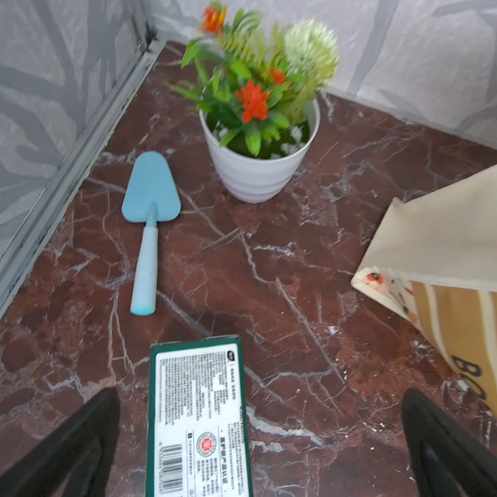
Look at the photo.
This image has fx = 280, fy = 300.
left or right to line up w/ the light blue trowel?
Left, no doubt.

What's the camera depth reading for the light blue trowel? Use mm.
364 millimeters from the camera.

